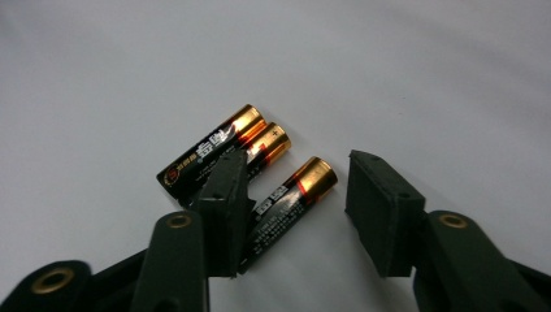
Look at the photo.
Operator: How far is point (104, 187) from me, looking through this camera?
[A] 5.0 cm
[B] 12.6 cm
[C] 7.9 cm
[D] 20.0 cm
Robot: B
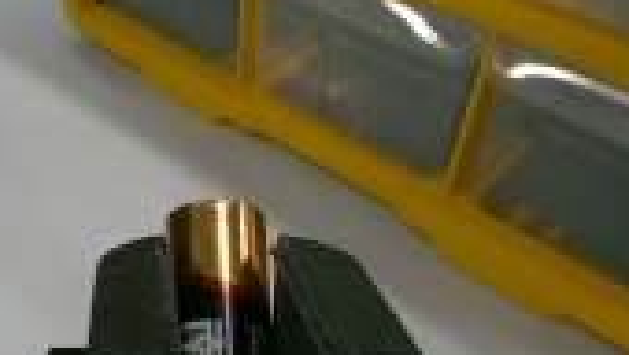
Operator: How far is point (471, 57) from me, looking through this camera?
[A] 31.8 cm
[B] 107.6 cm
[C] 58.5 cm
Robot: A
